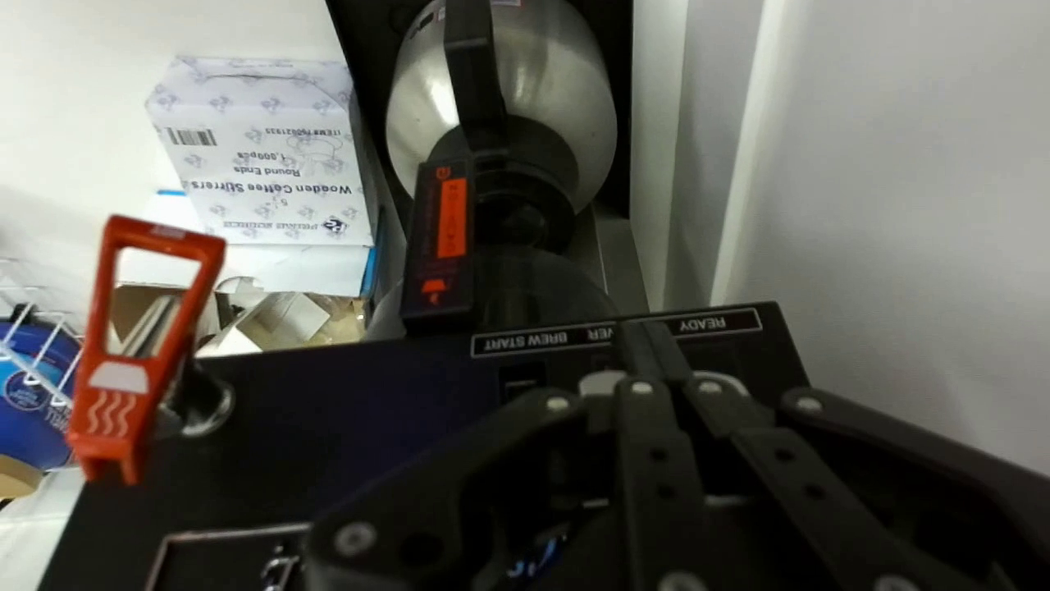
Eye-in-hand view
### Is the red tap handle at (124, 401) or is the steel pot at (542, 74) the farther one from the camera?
steel pot

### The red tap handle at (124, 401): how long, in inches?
2.5

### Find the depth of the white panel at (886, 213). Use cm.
25.0

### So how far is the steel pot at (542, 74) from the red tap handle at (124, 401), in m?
0.316

